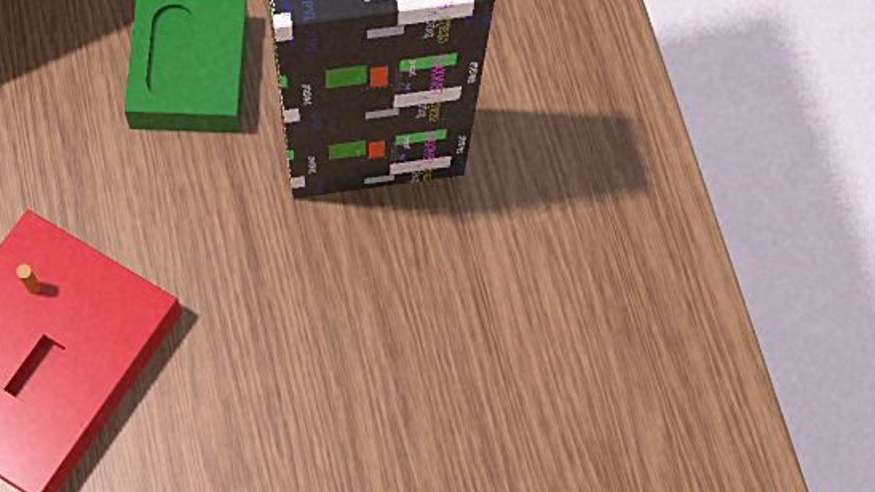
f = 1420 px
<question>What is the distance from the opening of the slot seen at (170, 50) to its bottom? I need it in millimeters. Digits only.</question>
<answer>4</answer>
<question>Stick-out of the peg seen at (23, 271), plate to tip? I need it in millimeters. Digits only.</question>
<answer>21</answer>
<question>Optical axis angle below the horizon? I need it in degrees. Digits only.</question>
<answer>68</answer>
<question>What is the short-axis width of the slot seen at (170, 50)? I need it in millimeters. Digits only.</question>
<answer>20</answer>
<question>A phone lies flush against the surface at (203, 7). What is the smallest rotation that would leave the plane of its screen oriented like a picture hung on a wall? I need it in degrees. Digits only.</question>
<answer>90</answer>
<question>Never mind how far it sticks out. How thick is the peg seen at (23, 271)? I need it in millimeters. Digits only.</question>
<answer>6</answer>
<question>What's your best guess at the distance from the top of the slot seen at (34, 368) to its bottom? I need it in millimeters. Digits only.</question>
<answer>9</answer>
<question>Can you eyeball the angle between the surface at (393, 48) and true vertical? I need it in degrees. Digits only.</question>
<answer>0</answer>
